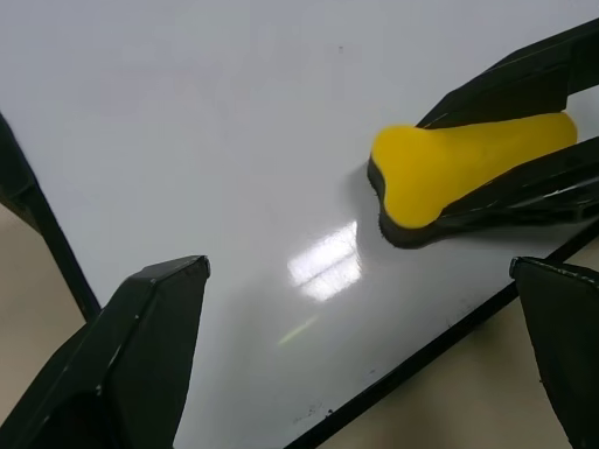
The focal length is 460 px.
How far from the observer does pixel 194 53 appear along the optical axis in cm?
17.3

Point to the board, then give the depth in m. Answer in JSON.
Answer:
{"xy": [208, 103], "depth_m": 0.165}

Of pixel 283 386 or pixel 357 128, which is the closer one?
pixel 283 386

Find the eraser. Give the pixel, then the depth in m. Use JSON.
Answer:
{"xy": [465, 161], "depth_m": 0.145}

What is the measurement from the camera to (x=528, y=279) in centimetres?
9.8

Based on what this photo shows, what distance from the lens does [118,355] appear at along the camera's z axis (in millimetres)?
63

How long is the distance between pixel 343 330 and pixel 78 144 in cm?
10.3

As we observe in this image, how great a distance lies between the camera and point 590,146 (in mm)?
120

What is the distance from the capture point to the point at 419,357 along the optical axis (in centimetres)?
13.4

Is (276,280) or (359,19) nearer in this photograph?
(276,280)

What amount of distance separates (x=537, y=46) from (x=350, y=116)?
2.57 inches

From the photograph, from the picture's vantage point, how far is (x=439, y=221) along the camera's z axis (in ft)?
0.440

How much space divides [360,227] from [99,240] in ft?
0.264

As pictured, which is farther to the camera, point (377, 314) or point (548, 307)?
point (377, 314)

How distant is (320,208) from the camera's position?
0.153m

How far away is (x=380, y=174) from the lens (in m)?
0.145

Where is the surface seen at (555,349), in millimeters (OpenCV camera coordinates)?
(49, 24, 84)

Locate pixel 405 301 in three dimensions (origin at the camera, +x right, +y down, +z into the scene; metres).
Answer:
(0.033, 0.024, 0.143)
